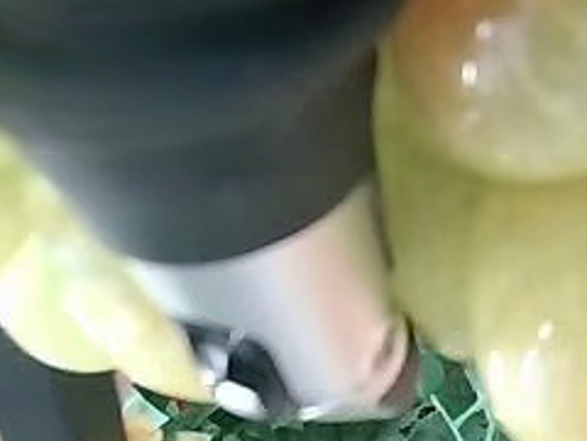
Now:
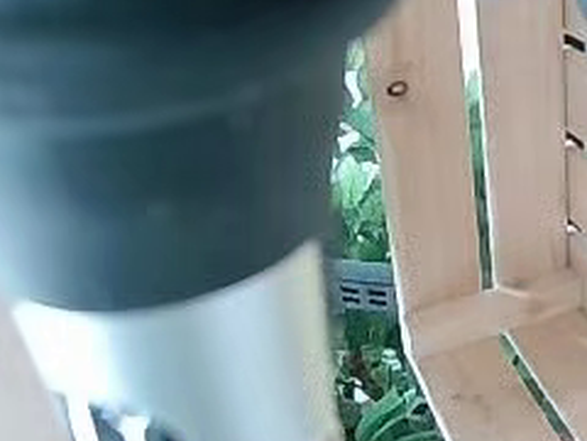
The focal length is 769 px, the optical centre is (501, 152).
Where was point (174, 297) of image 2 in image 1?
on the gripper
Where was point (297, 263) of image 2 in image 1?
on the gripper
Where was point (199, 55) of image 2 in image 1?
on the gripper
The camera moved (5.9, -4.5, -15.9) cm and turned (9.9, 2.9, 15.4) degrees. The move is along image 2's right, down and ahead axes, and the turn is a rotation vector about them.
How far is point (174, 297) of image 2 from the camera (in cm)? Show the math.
Match in image 1: it moves with the camera, so can't triangulate
Estimated depth ≈ 6.2 cm
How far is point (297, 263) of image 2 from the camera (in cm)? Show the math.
Match in image 1: it moves with the camera, so can't triangulate
Estimated depth ≈ 6.8 cm
